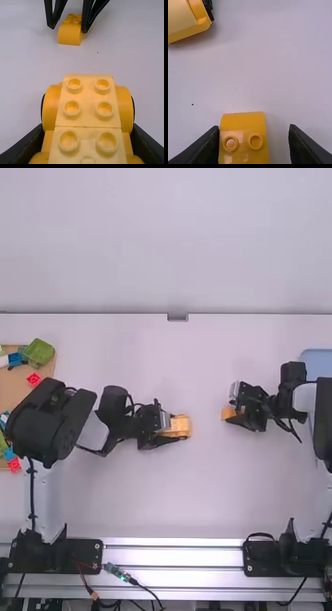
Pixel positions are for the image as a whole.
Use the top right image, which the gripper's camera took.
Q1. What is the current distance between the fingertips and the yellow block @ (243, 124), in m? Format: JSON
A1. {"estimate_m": 0.012}

